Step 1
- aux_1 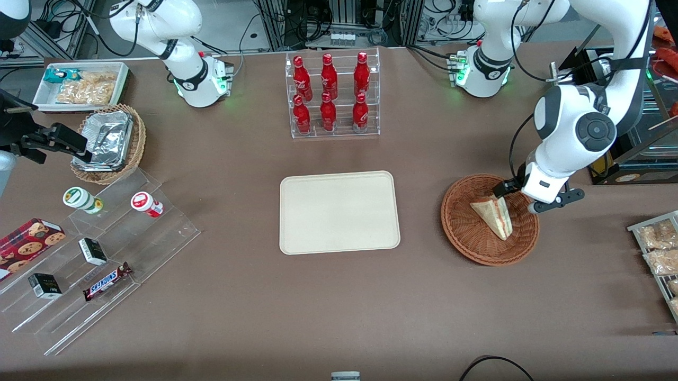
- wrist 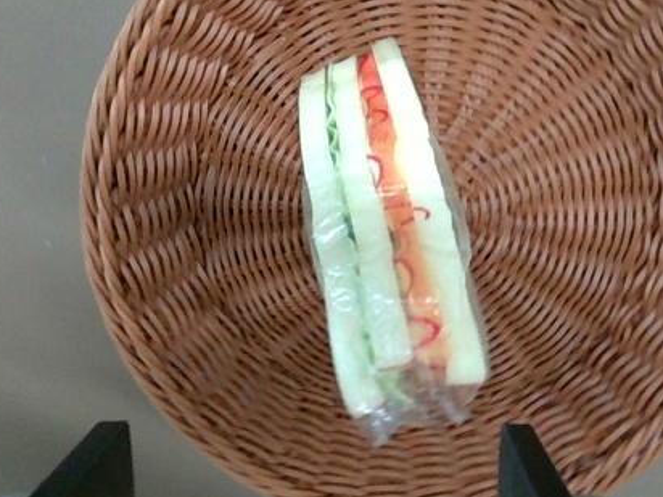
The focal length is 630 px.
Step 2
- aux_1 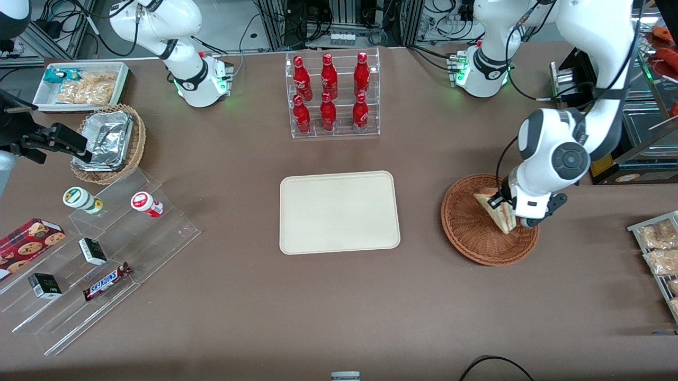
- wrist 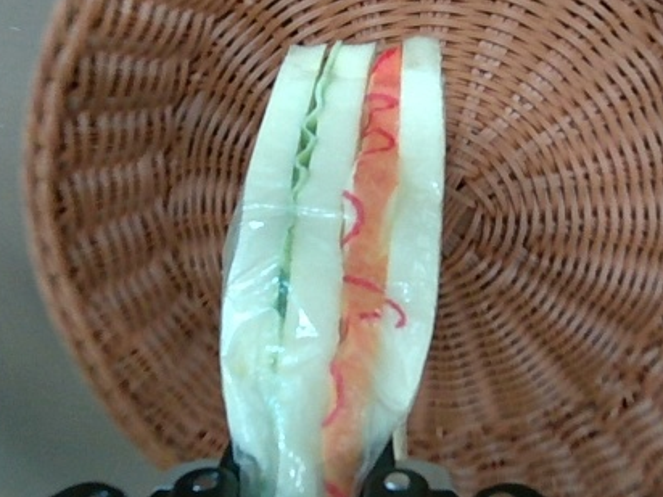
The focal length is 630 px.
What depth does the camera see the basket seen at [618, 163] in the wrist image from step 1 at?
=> 27.9 cm
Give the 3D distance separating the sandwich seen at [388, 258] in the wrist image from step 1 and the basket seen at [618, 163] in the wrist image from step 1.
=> 14.7 cm
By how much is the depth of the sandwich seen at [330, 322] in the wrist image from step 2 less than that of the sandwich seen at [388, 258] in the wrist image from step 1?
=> 5.7 cm
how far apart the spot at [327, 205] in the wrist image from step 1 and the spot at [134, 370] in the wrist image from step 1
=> 13.7 cm
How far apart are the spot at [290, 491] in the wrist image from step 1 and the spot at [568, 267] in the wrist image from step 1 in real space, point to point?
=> 16.8 cm
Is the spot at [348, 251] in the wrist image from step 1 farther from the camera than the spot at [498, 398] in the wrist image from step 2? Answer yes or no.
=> No
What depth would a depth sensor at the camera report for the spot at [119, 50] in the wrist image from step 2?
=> 22.5 cm
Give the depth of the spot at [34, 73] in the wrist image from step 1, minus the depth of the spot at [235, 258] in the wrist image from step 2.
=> 16.5 cm
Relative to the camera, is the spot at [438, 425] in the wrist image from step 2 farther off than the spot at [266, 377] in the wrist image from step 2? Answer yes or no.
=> Yes
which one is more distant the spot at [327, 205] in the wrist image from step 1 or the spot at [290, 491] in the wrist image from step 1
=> The spot at [290, 491] in the wrist image from step 1
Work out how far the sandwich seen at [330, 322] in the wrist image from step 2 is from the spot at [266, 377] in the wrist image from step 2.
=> 1.8 cm
